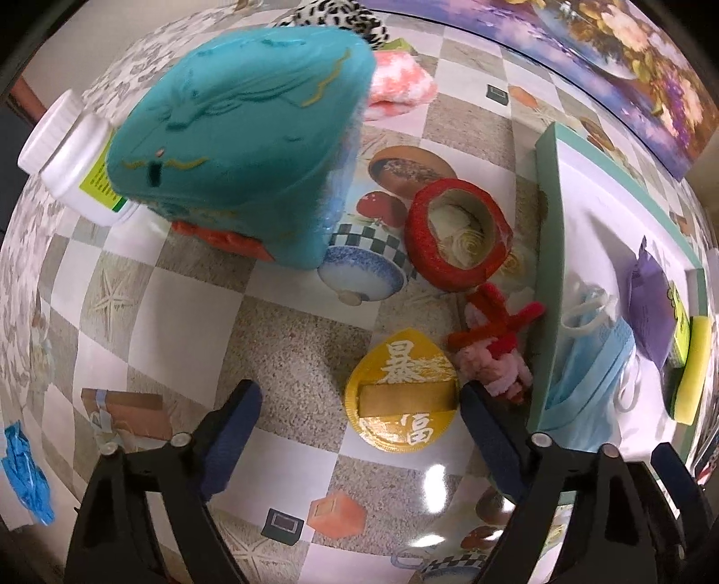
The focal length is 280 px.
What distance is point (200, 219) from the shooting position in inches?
2.85

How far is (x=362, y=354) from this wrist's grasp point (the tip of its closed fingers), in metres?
0.014

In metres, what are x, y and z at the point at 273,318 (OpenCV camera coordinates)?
(-0.041, 0.005, 0.128)

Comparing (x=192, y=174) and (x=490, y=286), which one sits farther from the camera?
(x=490, y=286)

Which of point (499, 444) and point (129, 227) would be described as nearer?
point (499, 444)

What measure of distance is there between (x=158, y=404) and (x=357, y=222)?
15.0cm

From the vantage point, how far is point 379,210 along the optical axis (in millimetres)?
137

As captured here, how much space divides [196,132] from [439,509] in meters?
0.184

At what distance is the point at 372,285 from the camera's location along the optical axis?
0.432 feet

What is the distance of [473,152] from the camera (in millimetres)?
145

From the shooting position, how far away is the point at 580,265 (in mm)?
133

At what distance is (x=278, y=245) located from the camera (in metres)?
0.092

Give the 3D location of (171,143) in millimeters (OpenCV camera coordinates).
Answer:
(-46, -41, 47)

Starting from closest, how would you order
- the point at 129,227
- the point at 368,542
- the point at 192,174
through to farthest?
the point at 192,174
the point at 368,542
the point at 129,227

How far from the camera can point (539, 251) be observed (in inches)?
5.20

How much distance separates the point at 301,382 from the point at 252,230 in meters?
0.075

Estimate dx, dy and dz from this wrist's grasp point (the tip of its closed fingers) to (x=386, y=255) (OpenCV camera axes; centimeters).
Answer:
(1.4, -6.1, 0.3)

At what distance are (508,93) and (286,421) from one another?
0.294m

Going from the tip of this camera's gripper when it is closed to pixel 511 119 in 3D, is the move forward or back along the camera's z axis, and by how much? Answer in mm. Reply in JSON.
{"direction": "forward", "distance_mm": 22}

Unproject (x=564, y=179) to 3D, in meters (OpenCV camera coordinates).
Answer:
(0.149, -0.094, 0.142)

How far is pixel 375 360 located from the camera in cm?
10.6

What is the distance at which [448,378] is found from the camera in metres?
0.106

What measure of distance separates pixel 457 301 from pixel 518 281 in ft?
0.131

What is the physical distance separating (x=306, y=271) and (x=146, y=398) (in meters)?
0.120

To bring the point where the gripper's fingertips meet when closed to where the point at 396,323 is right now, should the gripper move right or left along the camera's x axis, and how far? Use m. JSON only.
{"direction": "right", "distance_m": 0.018}

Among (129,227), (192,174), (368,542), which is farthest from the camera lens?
(129,227)
